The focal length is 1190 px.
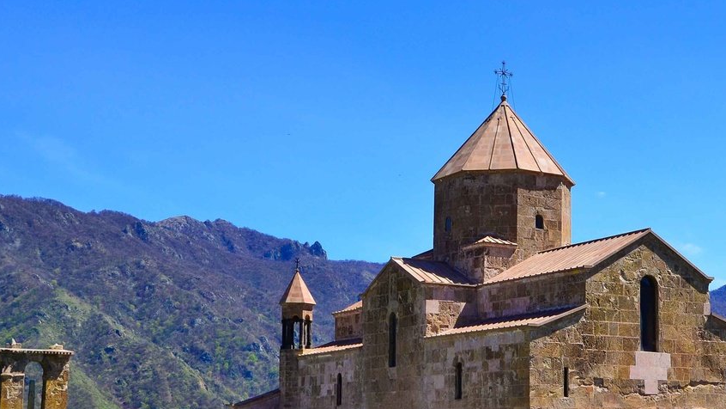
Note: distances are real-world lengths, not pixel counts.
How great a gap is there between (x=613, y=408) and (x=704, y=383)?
10.1 ft

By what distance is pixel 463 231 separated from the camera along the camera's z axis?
33.8 metres

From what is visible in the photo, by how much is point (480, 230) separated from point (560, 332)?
707cm

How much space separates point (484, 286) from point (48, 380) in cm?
1178

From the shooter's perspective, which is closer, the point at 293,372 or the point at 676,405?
the point at 676,405

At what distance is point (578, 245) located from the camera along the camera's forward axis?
3089cm

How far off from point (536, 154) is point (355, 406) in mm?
8944

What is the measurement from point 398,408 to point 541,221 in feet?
22.2

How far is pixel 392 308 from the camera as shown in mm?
32533

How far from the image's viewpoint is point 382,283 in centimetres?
3312

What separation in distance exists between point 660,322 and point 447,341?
5259mm

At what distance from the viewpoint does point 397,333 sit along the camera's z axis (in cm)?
3221

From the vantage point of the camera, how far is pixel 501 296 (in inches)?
1205

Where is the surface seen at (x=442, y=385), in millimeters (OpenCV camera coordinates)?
(1978, 4515, 29653)

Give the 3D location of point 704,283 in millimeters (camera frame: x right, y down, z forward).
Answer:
(8551, 1955, 29250)

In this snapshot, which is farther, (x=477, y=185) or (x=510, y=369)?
(x=477, y=185)

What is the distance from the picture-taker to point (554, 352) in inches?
1047

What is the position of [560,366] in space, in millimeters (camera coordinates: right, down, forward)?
(4458, 3651, 26585)

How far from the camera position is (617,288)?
27.8 meters

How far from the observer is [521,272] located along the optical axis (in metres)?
30.7
